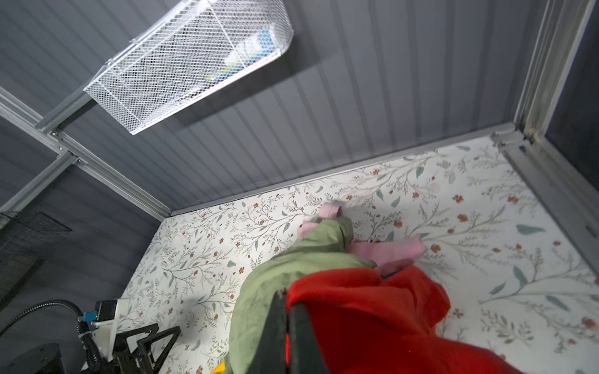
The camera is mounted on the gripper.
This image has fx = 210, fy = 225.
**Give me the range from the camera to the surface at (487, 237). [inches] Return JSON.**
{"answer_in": 13.7}

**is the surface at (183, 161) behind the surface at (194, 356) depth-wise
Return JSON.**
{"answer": true}

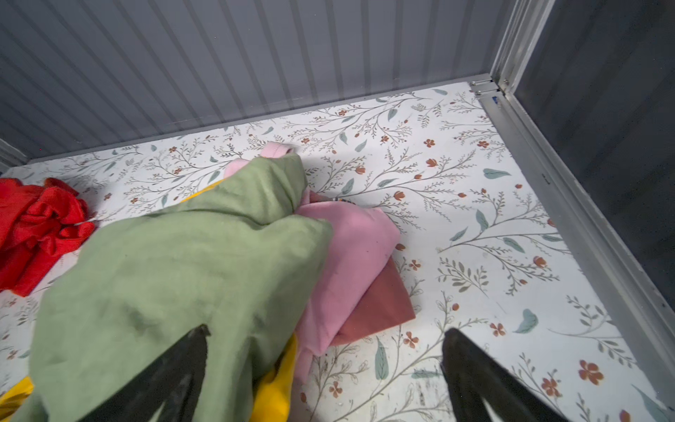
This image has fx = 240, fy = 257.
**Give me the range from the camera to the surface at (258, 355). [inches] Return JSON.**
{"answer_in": 5.8}

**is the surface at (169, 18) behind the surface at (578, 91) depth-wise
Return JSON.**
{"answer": true}

